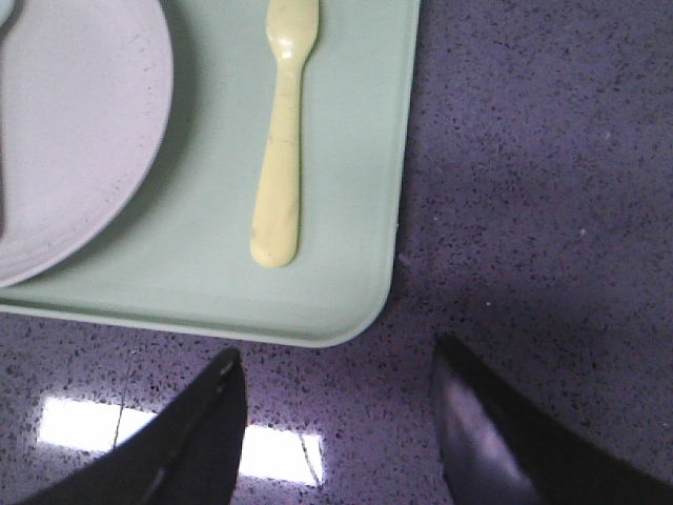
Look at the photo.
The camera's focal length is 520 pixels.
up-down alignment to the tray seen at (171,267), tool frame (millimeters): down: 30
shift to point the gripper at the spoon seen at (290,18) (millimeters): left: 26 / up: 84
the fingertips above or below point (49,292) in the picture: below
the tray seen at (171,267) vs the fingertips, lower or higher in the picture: higher
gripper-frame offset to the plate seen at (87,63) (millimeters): left: 129 / up: 62 / forward: 181
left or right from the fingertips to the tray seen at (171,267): left
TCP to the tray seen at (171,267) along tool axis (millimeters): 132
